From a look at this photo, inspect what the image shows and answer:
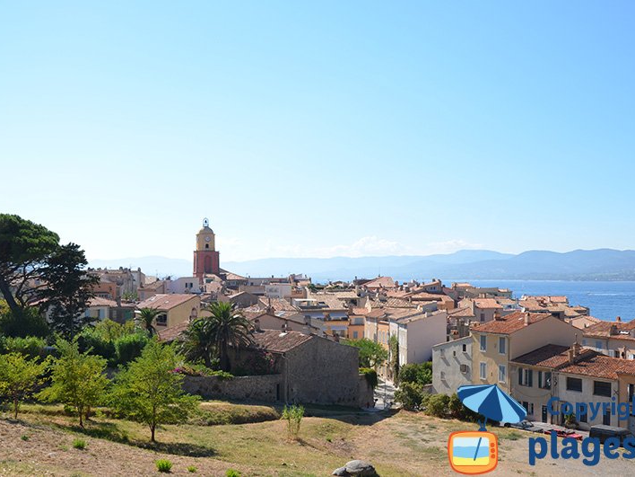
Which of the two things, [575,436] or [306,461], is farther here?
[575,436]

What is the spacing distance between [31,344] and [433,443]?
25.1 meters

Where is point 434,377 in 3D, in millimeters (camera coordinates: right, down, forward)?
(10486, 12458, 59210)

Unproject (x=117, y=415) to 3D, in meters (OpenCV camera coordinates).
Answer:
(-10.24, 9.03, 33.88)

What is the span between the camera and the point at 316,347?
50.5 metres

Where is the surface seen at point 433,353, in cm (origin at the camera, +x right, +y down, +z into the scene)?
(1035, 1023, 5890)

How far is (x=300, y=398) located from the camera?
49.3 meters

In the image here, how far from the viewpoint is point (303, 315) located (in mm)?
74261

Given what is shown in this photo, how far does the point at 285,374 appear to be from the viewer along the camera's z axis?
48.0m

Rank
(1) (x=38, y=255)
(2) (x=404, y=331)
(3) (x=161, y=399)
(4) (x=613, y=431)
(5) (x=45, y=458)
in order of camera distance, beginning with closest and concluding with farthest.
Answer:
(5) (x=45, y=458) → (3) (x=161, y=399) → (4) (x=613, y=431) → (1) (x=38, y=255) → (2) (x=404, y=331)

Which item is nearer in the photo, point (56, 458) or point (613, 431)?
point (56, 458)

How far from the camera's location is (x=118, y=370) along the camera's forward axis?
151ft

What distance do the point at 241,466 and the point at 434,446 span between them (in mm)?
16546

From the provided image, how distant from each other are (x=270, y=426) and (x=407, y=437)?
29.5ft

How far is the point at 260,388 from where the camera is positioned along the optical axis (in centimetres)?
4715

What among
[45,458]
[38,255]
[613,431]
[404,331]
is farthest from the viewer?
[404,331]

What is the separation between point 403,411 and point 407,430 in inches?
318

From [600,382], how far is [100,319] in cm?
5231

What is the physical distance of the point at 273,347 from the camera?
49.8 m

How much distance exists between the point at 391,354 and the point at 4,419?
167 feet

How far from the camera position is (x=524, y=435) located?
42.8 m

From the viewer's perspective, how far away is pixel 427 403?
2055 inches

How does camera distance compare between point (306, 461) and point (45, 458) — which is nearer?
point (45, 458)
